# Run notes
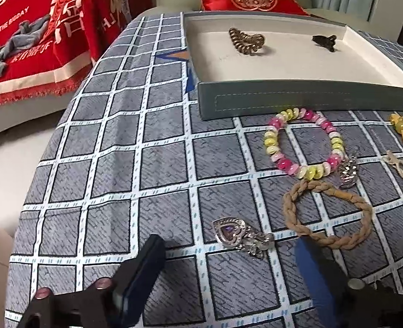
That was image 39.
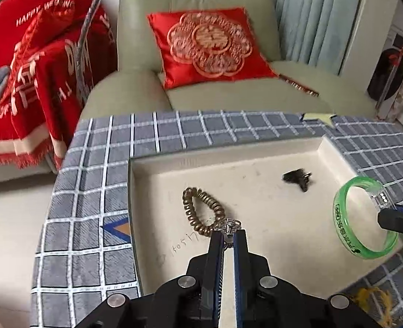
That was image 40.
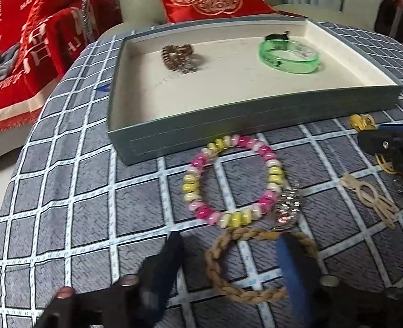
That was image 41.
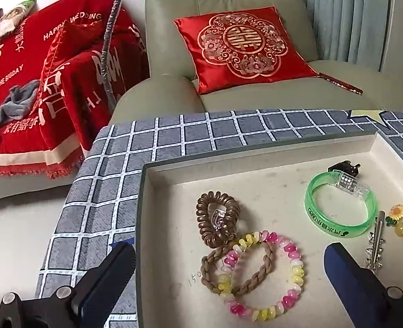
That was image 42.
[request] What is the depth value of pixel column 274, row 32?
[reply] Maybe 27.9 inches.
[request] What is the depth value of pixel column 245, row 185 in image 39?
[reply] 5.6 inches from the camera.
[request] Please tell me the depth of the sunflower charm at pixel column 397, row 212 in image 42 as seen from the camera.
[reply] It's about 6.2 inches away.
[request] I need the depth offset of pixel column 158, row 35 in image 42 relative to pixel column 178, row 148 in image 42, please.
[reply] It's 21.1 inches farther away.
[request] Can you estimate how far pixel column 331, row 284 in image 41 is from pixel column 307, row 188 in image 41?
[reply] 3.4 inches
